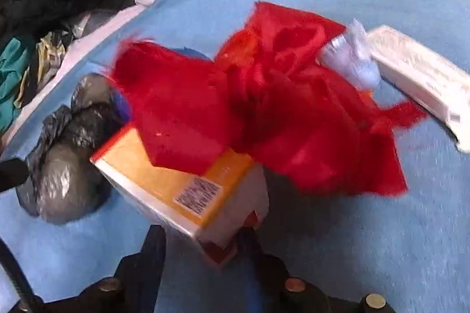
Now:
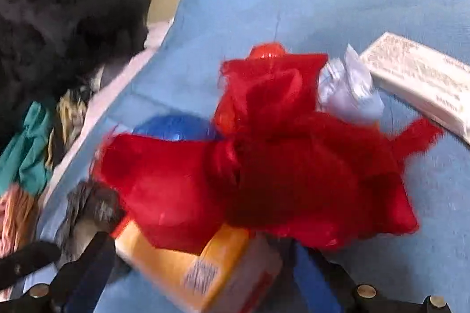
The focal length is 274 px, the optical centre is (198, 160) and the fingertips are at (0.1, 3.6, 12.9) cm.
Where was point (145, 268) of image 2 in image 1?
[134, 187]
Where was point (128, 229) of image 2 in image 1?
[118, 146]
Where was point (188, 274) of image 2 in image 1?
[185, 192]
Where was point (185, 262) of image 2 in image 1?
[181, 181]
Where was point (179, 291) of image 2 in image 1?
[173, 208]
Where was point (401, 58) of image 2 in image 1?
[397, 48]
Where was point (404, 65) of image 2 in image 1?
[399, 53]
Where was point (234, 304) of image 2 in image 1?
[226, 232]
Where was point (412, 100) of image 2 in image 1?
[402, 83]
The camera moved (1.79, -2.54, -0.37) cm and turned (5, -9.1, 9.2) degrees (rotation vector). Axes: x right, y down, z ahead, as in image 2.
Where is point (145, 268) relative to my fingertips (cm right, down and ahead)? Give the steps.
Match in image 1: (134, 187)
Lens distortion: too large to triangulate
Depth by eye ≈ 12.6 cm
Right of the camera ≈ -2.6 cm
Down from the camera ≈ 5.3 cm
From the fingertips = (right, down, depth) − fingertips = (-2.6, 5.3, 12.6) − (0.1, 3.6, 12.9) = (-2.7, 1.7, -0.3) cm
Would closing now pinch that exact spot? maybe
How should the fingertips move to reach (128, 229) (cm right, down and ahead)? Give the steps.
Match in image 1: (118, 146)
Lens distortion: small
Corrected for the turn = (118, 146) rotated by (-5, 9.1, -9.2) degrees = (164, 179)
Parallax in y = 179 − 229 = -50 px
Pixels from centre = 179 − 160 = 19 px
Depth = (focal length × move down − pixels from centre × move ahead) ÷ parallax = (274 × (-2.54) − 19 × (-0.37)) ÷ (-50) = (-695.96 − (-7.03)) ÷ (-50) = -688.93 ÷ (-50) = 13.8 cm
Right of the camera ≈ -3.7 cm
Down from the camera ≈ 3.6 cm
From the fingertips = (right, down, depth) − fingertips = (-3.7, 3.6, 13.8) − (0.1, 3.6, 12.9) = (-3.8, 0.0, 0.9) cm
Would closing now pinch that exact spot? maybe
